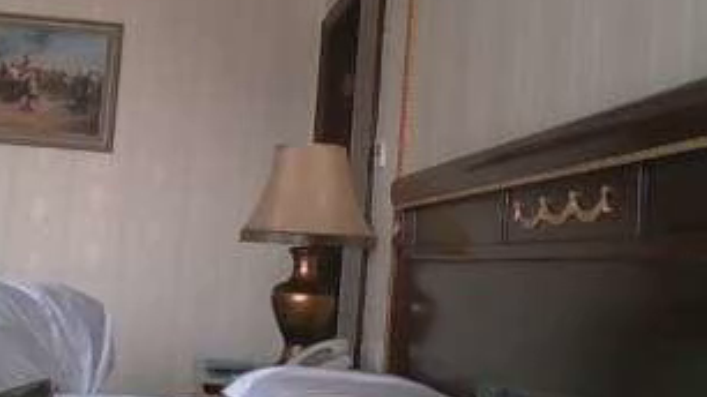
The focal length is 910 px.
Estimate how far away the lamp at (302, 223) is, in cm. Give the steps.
True span ≈ 56.4 cm
Edge pixels: (278, 146), (334, 322)
Span in the image = √((334 − 278)² + (322 − 146)²) = 185 px
Depth = focal length × true span ÷ span in the image = 910 × 56.4 ÷ 185 = 277.4 cm
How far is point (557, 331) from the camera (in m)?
1.421
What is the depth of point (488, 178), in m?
1.739
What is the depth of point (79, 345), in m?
2.059
